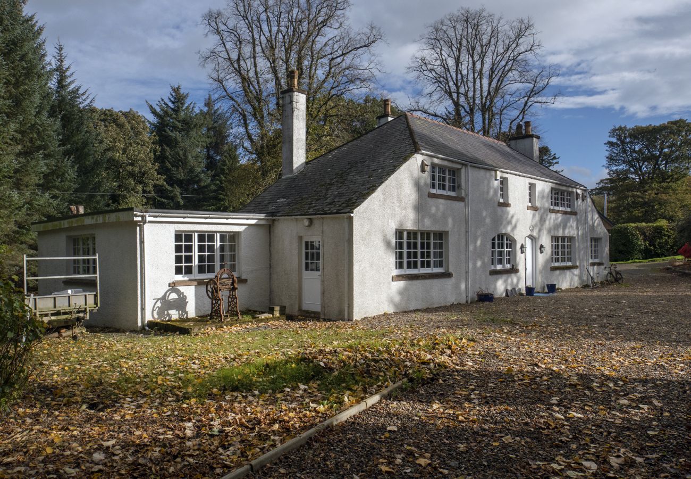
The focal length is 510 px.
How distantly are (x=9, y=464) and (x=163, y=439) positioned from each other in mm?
1268

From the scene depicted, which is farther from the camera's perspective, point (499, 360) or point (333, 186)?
point (333, 186)

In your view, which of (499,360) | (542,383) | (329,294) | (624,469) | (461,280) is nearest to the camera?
(624,469)

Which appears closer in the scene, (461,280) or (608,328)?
(608,328)

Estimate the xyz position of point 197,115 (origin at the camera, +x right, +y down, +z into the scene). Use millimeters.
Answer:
(-12196, -10218, 41938)

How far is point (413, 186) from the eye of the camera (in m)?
15.2

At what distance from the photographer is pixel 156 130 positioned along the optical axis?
41.4 m

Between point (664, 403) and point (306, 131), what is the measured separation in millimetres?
24727

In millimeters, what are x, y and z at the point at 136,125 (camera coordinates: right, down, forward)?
(-18506, -10040, 44875)

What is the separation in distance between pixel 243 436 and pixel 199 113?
41.0 meters

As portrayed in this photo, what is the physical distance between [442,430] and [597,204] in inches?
2457

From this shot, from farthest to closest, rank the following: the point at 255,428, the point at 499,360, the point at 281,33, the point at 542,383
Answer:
the point at 281,33, the point at 499,360, the point at 542,383, the point at 255,428

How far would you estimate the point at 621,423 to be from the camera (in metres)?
5.45

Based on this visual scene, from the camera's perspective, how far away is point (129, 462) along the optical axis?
175 inches

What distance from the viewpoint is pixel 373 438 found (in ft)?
16.7

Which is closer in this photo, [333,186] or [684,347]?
[684,347]

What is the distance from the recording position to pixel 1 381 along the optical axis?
5.43 metres

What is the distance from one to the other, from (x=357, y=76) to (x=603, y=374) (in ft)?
84.1

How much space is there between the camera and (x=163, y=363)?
8.22 meters

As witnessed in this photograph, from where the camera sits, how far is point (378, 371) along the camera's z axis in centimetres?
720

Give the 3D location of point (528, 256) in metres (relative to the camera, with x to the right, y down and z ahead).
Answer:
(7.49, 0.68, 20.73)

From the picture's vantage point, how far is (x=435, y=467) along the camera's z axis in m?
4.45

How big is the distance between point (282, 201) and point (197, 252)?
3.66m
